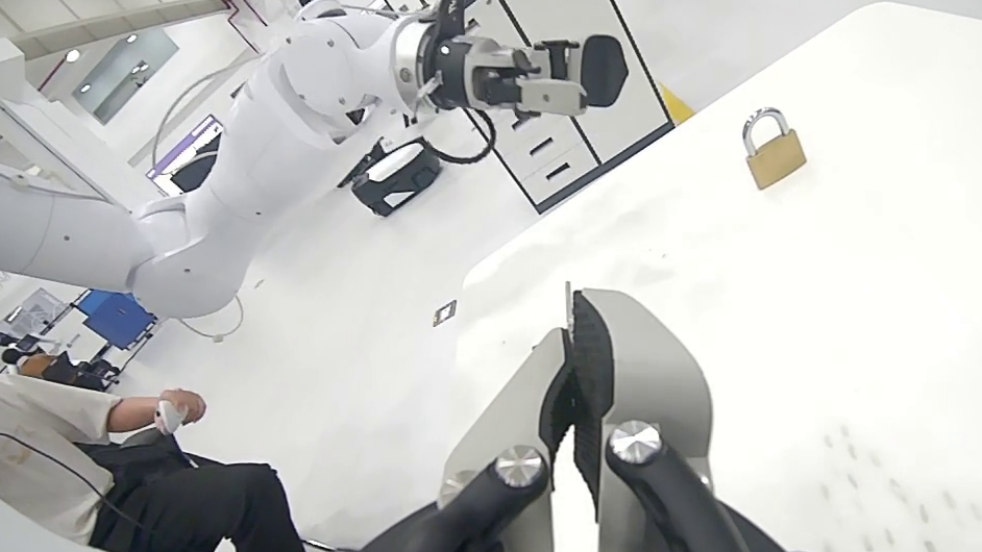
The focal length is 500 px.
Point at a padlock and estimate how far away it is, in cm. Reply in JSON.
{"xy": [782, 155], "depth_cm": 42.2}
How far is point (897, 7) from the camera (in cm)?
50.4
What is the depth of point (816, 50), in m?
0.537
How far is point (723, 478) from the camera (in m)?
0.281
